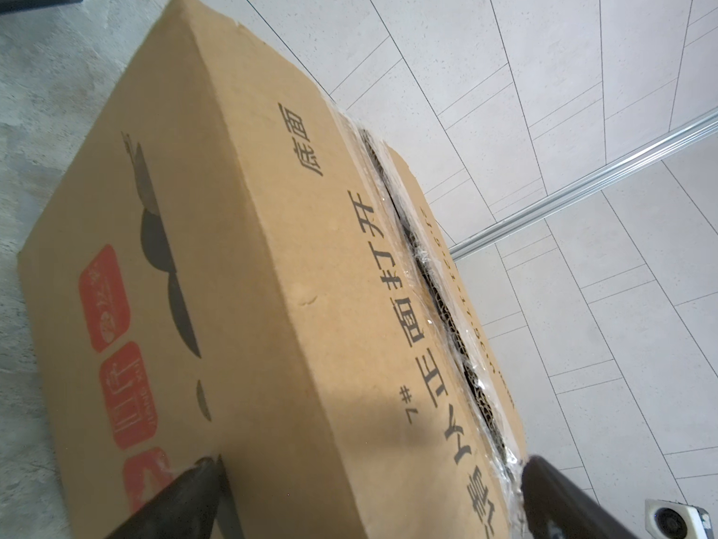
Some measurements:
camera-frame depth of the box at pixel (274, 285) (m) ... 0.086
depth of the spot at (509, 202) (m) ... 0.811
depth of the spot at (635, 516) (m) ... 0.537
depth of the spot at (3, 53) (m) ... 0.237
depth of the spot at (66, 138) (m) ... 0.244
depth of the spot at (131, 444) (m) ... 0.126
